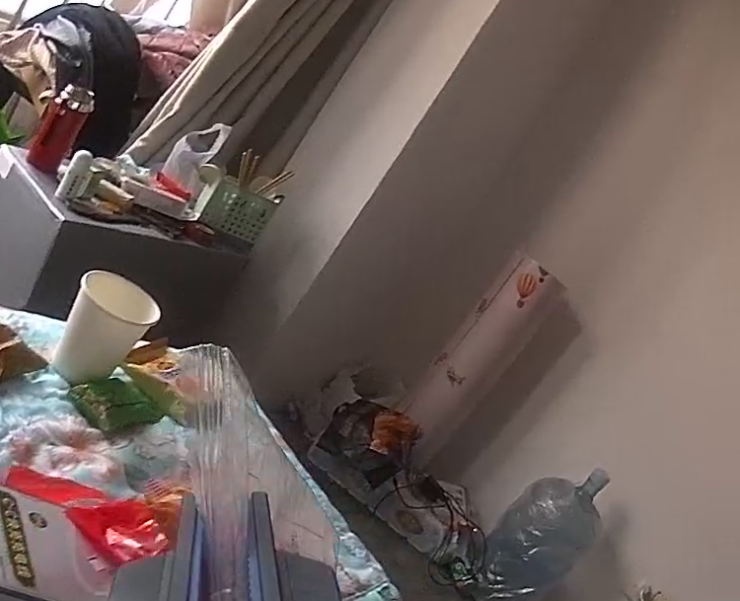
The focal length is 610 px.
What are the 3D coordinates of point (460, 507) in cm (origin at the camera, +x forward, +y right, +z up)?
(170.7, 28.5, -59.6)

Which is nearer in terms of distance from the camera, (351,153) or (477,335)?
(351,153)

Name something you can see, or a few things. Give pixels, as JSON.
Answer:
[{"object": "clear plastic bag", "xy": [224, 448]}]

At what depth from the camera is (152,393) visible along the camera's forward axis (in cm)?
52.1

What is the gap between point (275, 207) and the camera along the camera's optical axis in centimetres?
147.6

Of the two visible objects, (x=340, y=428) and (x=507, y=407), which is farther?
(x=507, y=407)

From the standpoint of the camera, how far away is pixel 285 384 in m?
1.744

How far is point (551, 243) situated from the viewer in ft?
6.100

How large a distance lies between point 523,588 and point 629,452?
1.657ft

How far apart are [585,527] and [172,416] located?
136.9cm

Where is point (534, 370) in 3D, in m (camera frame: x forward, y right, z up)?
(1.837, 0.518, -0.204)

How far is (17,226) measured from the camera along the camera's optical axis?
105.6 cm

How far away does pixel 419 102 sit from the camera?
4.740 ft

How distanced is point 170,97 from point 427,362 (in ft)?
3.729

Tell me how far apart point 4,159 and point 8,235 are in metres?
0.185

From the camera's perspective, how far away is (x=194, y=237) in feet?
4.328

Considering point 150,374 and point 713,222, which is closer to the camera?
point 150,374

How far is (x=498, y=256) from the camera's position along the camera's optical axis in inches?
76.14
